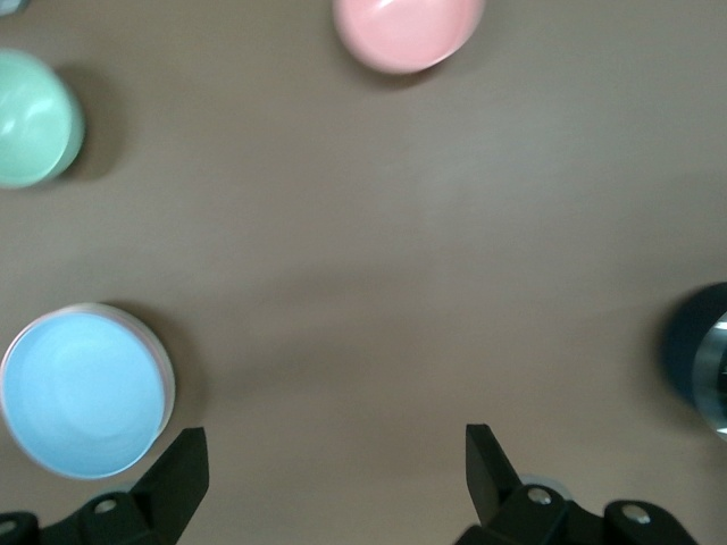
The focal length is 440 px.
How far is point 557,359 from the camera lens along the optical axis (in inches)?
20.17

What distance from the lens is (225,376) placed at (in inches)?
21.53

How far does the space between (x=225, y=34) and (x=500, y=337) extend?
468mm

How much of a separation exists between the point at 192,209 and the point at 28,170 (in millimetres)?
185

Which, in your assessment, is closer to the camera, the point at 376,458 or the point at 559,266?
the point at 559,266

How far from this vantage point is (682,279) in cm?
49.1

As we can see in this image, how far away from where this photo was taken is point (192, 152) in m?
0.513

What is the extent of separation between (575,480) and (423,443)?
0.625ft

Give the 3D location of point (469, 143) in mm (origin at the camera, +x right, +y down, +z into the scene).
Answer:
(115, -146, 489)

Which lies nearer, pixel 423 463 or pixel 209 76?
pixel 209 76

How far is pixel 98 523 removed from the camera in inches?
3.82

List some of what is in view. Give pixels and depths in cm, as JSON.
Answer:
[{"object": "blue plate", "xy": [83, 392], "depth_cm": 53.8}]

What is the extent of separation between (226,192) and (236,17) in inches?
7.66

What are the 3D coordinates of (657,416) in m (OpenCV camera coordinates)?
(0.343, 0.168, 0.513)

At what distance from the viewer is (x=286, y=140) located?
503 mm

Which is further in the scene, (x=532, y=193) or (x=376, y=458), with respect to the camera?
(x=376, y=458)

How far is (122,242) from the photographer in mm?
533

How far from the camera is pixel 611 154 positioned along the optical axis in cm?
47.9
